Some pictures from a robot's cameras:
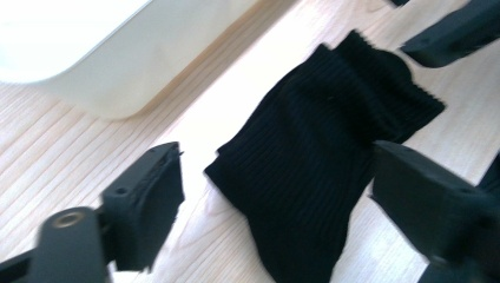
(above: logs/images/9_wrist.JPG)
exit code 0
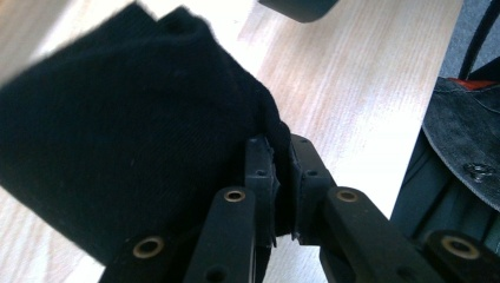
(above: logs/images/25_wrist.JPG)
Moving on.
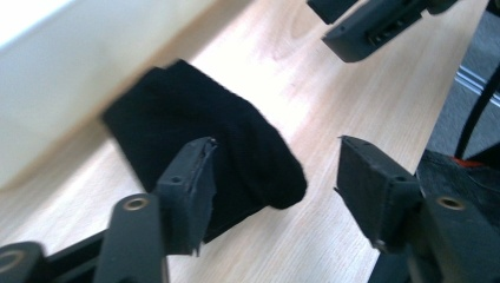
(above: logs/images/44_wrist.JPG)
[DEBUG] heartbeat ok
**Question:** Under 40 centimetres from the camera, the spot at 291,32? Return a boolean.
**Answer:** True

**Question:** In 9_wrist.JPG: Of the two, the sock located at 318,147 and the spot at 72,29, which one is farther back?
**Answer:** The spot at 72,29

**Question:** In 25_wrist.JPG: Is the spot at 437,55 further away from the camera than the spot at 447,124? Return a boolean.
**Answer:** False

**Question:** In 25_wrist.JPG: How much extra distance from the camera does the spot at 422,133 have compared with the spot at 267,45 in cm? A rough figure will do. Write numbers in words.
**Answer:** Eight centimetres

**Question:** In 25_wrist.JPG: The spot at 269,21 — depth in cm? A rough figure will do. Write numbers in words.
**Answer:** Thirteen centimetres

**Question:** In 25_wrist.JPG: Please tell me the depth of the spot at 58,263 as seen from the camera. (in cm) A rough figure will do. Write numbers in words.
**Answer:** Eleven centimetres

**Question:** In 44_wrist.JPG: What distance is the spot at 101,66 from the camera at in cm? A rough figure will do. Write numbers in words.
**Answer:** Fifteen centimetres

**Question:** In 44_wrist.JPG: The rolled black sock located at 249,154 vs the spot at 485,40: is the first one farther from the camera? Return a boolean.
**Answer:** False

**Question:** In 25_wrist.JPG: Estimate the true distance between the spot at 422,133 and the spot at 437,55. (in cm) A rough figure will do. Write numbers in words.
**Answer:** Nine centimetres

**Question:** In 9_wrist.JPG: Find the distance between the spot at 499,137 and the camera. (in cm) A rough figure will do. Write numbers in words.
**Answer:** Eighteen centimetres

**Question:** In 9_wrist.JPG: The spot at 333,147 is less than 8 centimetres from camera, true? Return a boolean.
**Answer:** False

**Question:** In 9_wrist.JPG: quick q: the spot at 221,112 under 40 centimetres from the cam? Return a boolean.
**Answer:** True

